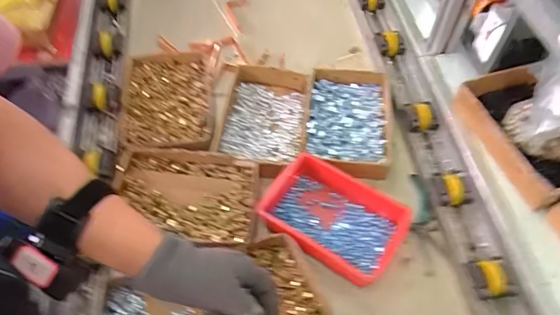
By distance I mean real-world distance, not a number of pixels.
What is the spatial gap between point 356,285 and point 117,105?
50.4cm

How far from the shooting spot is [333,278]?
652 mm

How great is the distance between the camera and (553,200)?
1.967 feet

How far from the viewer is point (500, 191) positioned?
0.656 m

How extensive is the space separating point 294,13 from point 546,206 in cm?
68.7

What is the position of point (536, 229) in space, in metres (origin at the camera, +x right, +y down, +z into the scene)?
(0.360, 0.101, 0.613)

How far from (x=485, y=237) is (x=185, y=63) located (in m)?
0.611

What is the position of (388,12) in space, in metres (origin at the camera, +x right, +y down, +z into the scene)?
(0.239, -0.319, 0.958)

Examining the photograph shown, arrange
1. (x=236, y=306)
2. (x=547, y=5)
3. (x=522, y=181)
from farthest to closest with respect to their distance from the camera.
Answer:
(x=522, y=181)
(x=547, y=5)
(x=236, y=306)

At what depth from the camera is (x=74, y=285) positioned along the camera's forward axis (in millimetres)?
612

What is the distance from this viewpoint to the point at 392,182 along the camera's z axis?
75.8cm

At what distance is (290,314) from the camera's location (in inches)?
24.19

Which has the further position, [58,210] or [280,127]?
[280,127]

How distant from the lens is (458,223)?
68.2 cm

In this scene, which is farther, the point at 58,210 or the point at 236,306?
the point at 236,306

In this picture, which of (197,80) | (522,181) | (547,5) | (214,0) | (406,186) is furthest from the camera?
(214,0)

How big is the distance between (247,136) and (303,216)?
18.1 cm

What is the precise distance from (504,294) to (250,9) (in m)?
0.792

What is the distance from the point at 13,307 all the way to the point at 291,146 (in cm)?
47.0

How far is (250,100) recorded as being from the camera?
835mm

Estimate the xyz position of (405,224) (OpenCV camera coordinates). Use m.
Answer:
(0.192, 0.102, 0.669)

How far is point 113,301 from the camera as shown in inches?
24.00

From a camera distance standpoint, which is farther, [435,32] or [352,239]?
[435,32]
